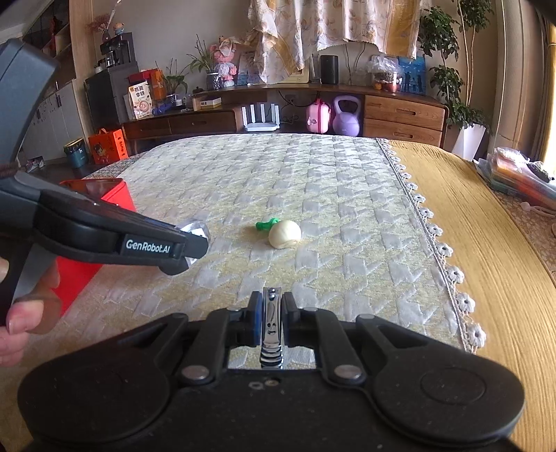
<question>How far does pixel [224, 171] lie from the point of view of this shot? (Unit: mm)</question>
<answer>405</answer>
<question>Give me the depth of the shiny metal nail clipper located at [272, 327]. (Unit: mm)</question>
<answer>108</answer>
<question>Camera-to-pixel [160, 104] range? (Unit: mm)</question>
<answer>1872</answer>
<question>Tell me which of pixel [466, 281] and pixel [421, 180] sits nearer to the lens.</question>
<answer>pixel [466, 281]</answer>
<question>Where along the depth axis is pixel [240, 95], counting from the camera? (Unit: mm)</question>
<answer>1638</answer>
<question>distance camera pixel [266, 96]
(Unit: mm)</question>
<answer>1617</answer>
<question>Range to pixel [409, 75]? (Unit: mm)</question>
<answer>1304</answer>
